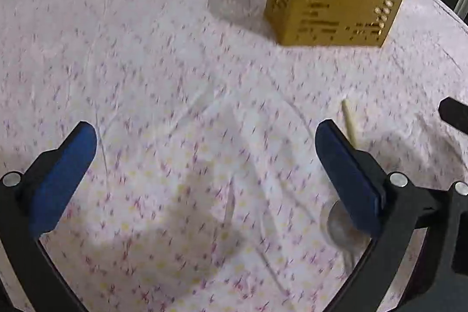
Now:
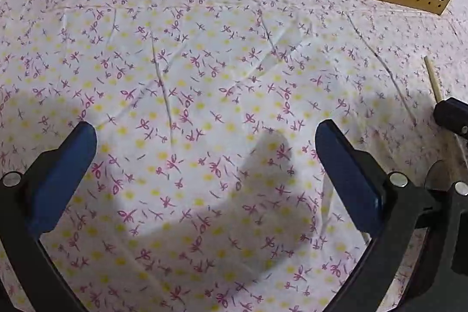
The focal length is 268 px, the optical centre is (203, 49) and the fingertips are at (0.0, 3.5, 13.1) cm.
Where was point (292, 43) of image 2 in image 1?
[205, 104]
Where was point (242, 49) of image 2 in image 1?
[163, 112]
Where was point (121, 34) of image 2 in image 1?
[73, 104]
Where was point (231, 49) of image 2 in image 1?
[155, 112]
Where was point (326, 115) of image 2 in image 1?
[228, 162]
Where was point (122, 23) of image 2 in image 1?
[74, 95]
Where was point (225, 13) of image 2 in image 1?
[152, 83]
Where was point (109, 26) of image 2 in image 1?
[65, 97]
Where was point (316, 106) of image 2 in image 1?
[220, 155]
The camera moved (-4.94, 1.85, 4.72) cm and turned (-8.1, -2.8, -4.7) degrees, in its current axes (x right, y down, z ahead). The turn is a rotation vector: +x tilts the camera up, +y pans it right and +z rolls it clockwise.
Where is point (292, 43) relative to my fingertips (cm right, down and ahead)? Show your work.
In image 1: (205, 104)
Lens distortion: small
Without the rotation = (205, 104) rotated by (8.1, 2.8, 4.7) degrees = (215, 66)
Shift in x = 215 − 292 = -77 px
Pixels from centre = 215 − 203 = 12 px
Depth = (focal length × move right − pixels from centre × move ahead) ÷ shift = (268 × (-4.94) − 12 × 4.72) ÷ (-77) = (-1323.92 − 56.64) ÷ (-77) = -1380.56 ÷ (-77) = 17.9 cm
Right of the camera ≈ 6.1 cm
Down from the camera ≈ -0.4 cm
From the fingertips = (right, down, depth) − fingertips = (6.1, -0.4, 17.9) − (0.0, 3.5, 13.1) = (6.1, -3.9, 4.8) cm
Is that point where the fingertips would close? no
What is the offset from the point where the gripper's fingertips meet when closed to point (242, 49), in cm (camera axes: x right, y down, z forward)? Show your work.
In image 1: (163, 112)
Lens distortion: small
Without the rotation = (163, 112) rotated by (8.1, 2.8, 4.7) degrees = (174, 70)
Shift in x = 174 − 242 = -68 px
Pixels from centre = 174 − 203 = -29 px
Depth = (focal length × move right − pixels from centre × move ahead) ÷ shift = (268 × (-4.94) − (-29) × 4.72) ÷ (-68) = (-1323.92 − (-136.88)) ÷ (-68) = -1187.04 ÷ (-68) = 17.5 cm
Right of the camera = (x − centre x) × depth ÷ focal length = (242 − 203) × 17.5 ÷ 268 = 2.5 cm
Down from the camera = (y − centre y) × depth ÷ focal length = (49 − 49) × 17.5 ÷ 268 = 0.0 cm
From the fingertips = (right, down, depth) − fingertips = (2.5, 0.0, 17.5) − (0.0, 3.5, 13.1) = (2.5, -3.5, 4.4) cm
Is that point where the fingertips would close? no
